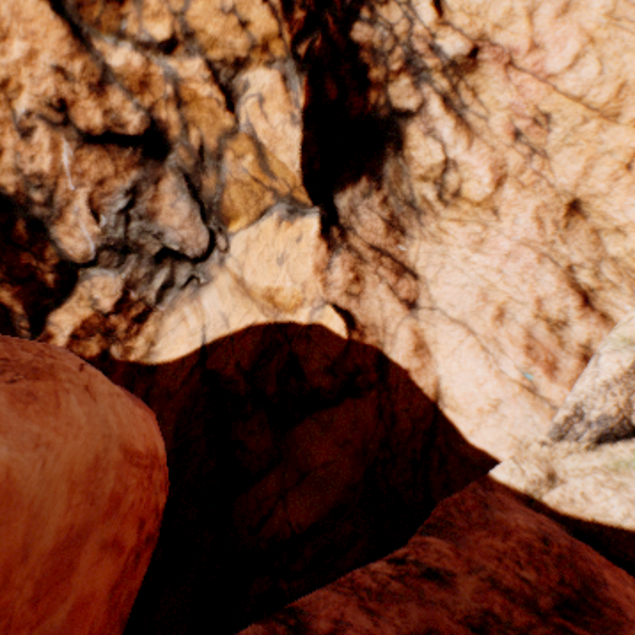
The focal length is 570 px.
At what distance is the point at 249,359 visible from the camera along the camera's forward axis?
1327cm

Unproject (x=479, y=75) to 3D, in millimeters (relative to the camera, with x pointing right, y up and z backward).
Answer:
(3842, 5851, -13622)

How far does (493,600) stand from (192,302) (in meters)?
10.7

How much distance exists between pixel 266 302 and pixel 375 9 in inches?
294

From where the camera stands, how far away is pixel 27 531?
4.46 metres

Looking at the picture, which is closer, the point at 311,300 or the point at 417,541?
the point at 417,541

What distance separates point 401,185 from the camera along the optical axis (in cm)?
1461

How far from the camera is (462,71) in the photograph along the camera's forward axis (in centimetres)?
1359

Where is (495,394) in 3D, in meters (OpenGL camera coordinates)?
(3.32, -1.41, -11.39)

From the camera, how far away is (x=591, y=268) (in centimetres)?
1292

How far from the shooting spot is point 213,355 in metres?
13.7

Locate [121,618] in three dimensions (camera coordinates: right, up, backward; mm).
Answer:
(-2320, -3483, -6763)

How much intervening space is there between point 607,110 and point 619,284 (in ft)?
13.2

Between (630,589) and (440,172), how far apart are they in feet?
31.4

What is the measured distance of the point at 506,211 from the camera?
13536 millimetres

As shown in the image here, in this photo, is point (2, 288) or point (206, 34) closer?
point (206, 34)

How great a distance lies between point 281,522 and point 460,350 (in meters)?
4.85

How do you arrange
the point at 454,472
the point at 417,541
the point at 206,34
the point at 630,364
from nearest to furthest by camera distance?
the point at 417,541, the point at 630,364, the point at 454,472, the point at 206,34

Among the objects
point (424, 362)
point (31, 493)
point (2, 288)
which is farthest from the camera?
point (2, 288)

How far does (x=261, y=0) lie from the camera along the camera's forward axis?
475 inches

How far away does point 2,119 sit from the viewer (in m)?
14.2

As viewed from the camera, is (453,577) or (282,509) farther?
(282,509)

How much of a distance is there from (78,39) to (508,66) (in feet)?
34.5
